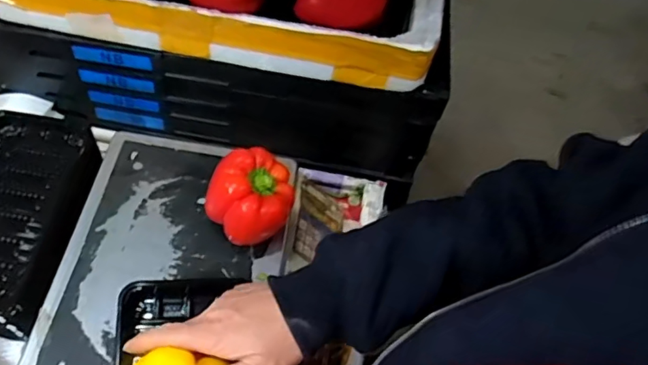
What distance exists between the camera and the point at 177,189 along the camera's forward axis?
1.925 ft

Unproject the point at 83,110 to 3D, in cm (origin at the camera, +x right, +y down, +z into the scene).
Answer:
(-34.0, -10.2, 71.5)

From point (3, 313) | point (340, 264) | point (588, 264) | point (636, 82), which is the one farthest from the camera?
point (636, 82)

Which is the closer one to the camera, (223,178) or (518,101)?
(223,178)

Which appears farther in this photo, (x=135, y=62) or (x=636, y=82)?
(x=636, y=82)

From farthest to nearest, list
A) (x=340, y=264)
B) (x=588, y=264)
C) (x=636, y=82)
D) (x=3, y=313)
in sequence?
(x=636, y=82), (x=3, y=313), (x=340, y=264), (x=588, y=264)

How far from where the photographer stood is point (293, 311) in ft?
1.315

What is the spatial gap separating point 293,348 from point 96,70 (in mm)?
445

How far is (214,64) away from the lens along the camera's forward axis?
60.9 cm

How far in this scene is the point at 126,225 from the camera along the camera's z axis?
553mm

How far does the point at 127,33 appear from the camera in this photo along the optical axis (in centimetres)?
58.5

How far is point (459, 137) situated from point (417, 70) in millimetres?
1572

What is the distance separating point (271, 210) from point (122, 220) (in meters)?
0.174

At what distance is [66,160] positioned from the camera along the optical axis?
0.596 metres

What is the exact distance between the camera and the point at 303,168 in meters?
0.717

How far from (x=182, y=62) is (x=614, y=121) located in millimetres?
1909

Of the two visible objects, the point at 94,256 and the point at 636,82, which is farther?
the point at 636,82

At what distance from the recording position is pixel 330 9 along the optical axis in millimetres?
572

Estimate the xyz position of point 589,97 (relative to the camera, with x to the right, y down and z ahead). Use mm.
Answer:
(928, -300, 2063)

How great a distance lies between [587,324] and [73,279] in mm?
454

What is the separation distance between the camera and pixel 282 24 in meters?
0.557

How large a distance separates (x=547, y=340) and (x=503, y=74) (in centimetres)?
198.0

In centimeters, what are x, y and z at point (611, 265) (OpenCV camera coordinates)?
(12.6, 3.7, 25.7)
